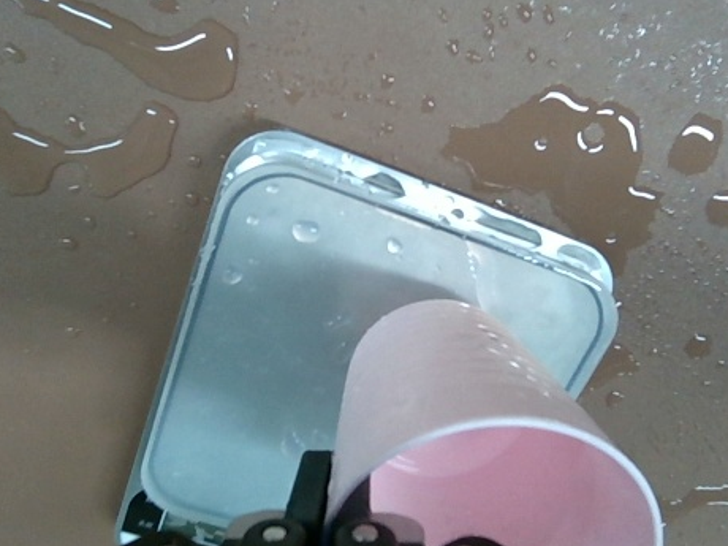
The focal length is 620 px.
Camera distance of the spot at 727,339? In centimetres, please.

25.7 centimetres

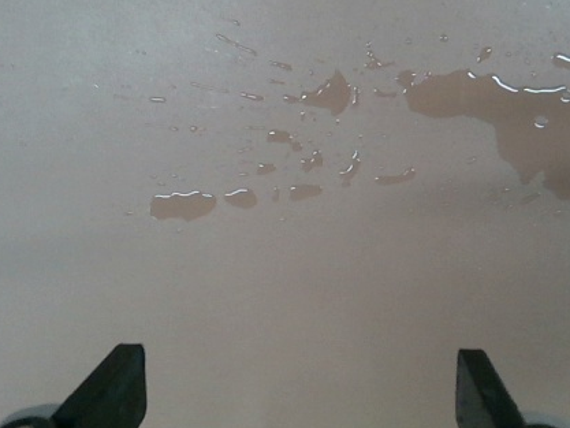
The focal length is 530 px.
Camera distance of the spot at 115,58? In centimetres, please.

54.8 centimetres

